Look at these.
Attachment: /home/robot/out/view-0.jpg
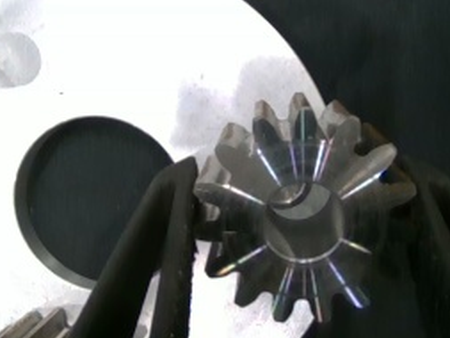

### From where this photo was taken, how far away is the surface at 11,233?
about 0.169 m

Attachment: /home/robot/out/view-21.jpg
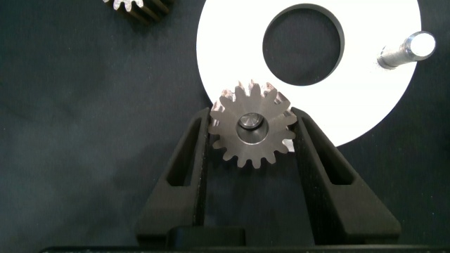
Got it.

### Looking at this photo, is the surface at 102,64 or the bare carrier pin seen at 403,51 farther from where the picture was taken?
the surface at 102,64

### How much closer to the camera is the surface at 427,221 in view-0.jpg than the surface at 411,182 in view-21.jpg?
0.049 m

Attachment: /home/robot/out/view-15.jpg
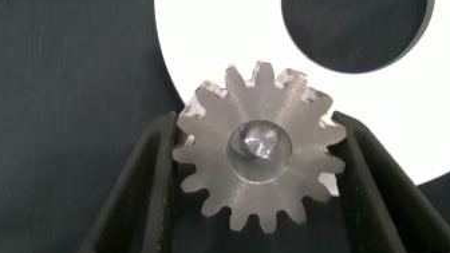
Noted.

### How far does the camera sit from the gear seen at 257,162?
about 0.108 m

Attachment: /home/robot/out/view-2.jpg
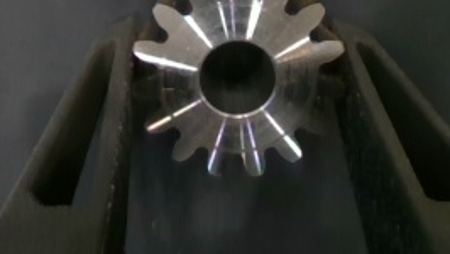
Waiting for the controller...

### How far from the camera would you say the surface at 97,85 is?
about 0.098 m

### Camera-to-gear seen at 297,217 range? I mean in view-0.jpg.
about 0.105 m

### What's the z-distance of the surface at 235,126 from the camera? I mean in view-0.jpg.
about 0.113 m

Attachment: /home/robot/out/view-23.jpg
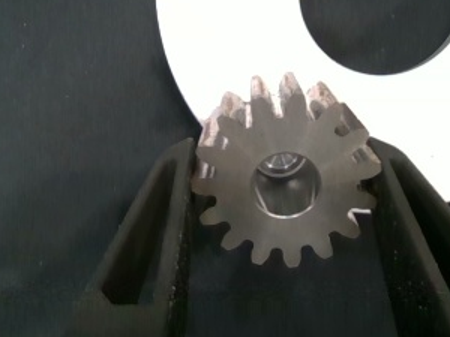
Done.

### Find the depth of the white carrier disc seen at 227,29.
about 0.146 m

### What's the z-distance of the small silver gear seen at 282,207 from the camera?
about 0.114 m

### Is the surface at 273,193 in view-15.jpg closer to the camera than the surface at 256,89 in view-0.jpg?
yes

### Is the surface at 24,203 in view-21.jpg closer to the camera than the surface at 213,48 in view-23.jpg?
no

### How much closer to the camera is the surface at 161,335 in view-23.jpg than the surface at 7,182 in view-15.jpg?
0.096 m

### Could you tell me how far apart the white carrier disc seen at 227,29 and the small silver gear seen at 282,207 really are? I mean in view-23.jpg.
about 0.061 m

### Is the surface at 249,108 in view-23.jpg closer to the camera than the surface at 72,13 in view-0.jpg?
yes

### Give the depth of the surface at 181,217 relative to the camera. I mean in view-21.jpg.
about 0.066 m

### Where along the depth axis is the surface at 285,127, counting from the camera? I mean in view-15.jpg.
about 0.104 m

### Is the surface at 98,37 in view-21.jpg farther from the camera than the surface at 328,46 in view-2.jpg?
yes

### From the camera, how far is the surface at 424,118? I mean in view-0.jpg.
about 0.156 m

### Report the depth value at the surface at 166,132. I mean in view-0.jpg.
about 0.159 m

